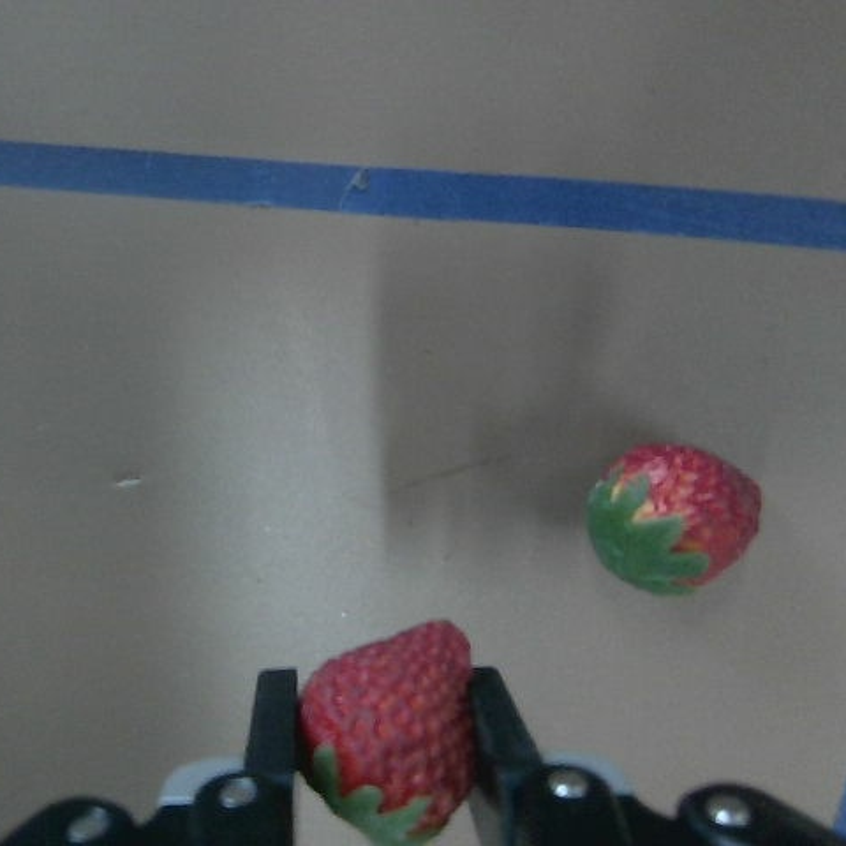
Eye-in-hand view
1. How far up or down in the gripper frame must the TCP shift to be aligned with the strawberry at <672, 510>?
Move 4.1 cm up.
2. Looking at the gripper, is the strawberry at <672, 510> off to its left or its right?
For the strawberry at <672, 510>, it's right.
